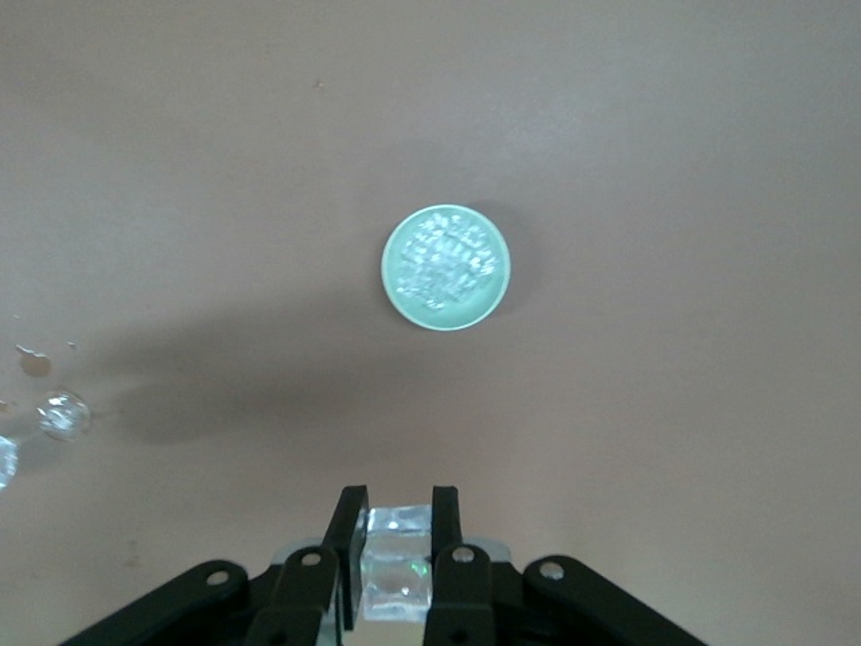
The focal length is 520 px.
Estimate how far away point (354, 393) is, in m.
0.646
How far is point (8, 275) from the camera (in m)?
0.633
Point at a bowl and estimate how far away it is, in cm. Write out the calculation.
Pixel: (447, 267)
Edge pixels: (381, 267), (510, 267)
Size in pixels = 510 - 381 = 129 px
Physical size ≈ 13.7 cm
Depth = focal length × physical size / size in pixels = 520 × 13.7 / 129 = 55.2 cm
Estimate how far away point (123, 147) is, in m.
0.590
